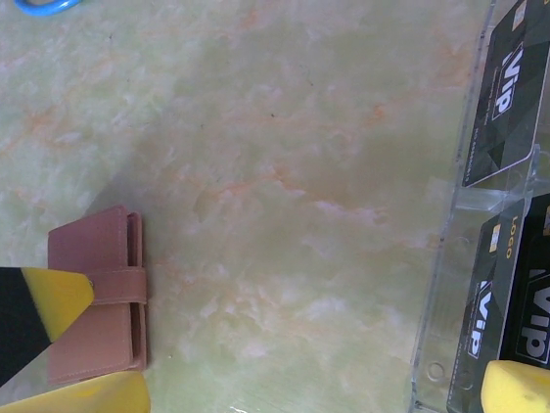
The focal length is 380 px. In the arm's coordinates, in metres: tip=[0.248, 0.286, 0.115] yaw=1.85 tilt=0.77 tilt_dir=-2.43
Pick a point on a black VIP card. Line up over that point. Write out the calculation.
Black VIP card: pixel (494, 263)
Spot straight below the gripper: (392, 357)
Gap right in the image: about 0.048 m
Gap up in the image: about 0.036 m
Image right, in the arm's axes = (cos(yaw), sin(yaw)) = (cos(1.85), sin(1.85)) = (-0.276, 0.961)
Image up, in the arm's axes = (-sin(yaw), cos(yaw)) = (-0.961, -0.276)
Move = gap right * image right + gap up * image up = 0.048 * (-0.276, 0.961) + 0.036 * (-0.961, -0.276) = (-0.048, 0.036) m
Target = tip + move = (0.248, 0.286) + (-0.048, 0.036) = (0.200, 0.322) m
Length of the move = sqrt((-0.048)^2 + 0.036^2) = 0.060 m
Already lined up (within 0.02 m)? 0.060 >= 0.02, so no
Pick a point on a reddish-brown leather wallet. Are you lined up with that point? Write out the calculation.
Reddish-brown leather wallet: pixel (101, 245)
Spot straight below the gripper: (392, 357)
Gap right in the image: about -0.177 m
Gap up in the image: about 0.069 m
Image right, in the arm's axes = (cos(yaw), sin(yaw)) = (cos(1.85), sin(1.85)) = (-0.276, 0.961)
Image up, in the arm's axes = (-sin(yaw), cos(yaw)) = (-0.961, -0.276)
Move = gap right * image right + gap up * image up = -0.177 * (-0.276, 0.961) + 0.069 * (-0.961, -0.276) = (-0.017, -0.189) m
Target = tip + move = (0.248, 0.286) + (-0.017, -0.189) = (0.231, 0.097) m
Length of the move = sqrt((-0.017)^2 + (-0.189)^2) = 0.190 m
Lined up (within 0.02 m)? 0.190 >= 0.02, so no
